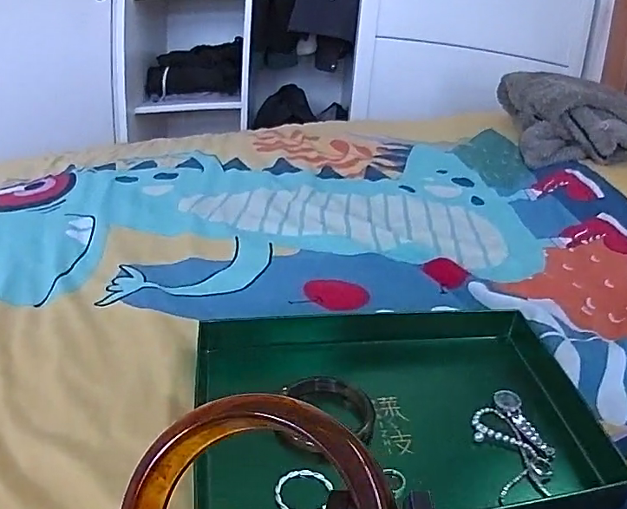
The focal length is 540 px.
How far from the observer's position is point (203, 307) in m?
0.521

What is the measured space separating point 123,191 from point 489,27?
3.976ft

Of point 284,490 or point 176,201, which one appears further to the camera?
point 176,201

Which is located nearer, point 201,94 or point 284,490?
point 284,490

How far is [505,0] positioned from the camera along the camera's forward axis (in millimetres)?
1438

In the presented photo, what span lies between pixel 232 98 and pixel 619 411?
1527 millimetres

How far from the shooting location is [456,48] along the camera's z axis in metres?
1.513

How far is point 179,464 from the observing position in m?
0.126

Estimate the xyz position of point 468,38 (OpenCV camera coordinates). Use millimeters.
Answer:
(445, -680, 1500)

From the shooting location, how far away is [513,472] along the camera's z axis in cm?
34.5

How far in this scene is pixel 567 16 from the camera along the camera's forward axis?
145.0 cm

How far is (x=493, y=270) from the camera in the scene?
602 mm

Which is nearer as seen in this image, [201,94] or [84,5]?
[201,94]

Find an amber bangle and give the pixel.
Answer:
(159, 495)

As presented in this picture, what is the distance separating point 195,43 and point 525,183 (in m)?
1.511

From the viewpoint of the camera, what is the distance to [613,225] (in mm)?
657

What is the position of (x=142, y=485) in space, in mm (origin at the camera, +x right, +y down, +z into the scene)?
(-45, 55, 120)

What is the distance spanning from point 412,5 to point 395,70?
21.3 centimetres
